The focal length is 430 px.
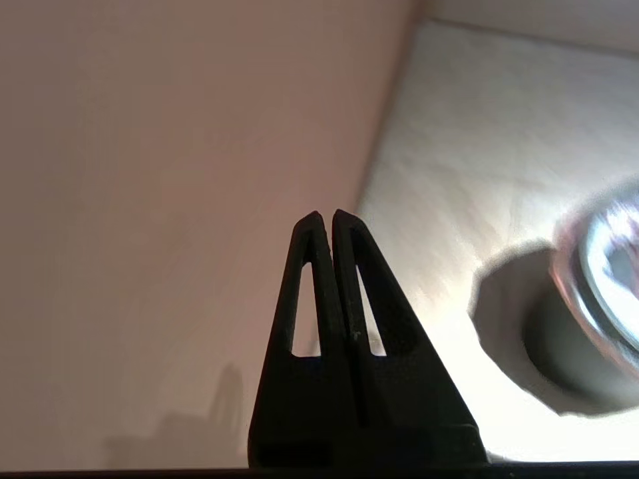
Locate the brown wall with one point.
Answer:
[96, 165]

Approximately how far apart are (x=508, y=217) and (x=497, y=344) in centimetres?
26.0

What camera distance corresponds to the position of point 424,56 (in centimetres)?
111.2

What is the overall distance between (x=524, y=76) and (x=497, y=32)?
0.530 ft

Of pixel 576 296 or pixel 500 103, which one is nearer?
pixel 576 296

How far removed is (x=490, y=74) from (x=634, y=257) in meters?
0.635

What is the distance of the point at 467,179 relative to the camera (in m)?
0.938

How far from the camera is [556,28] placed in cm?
109.6

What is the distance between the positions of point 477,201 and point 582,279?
391mm

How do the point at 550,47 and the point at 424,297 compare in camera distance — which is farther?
the point at 550,47

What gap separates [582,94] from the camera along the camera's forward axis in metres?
1.019

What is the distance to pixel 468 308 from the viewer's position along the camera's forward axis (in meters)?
0.814

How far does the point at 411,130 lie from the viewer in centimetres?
101.1

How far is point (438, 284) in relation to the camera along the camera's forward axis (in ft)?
2.749

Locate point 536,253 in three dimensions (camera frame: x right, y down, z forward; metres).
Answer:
(0.410, 0.027, 0.853)

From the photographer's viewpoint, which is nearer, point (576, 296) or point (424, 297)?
point (576, 296)

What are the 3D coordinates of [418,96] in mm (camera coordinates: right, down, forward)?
(233, -342, 1054)

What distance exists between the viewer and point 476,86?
1055mm
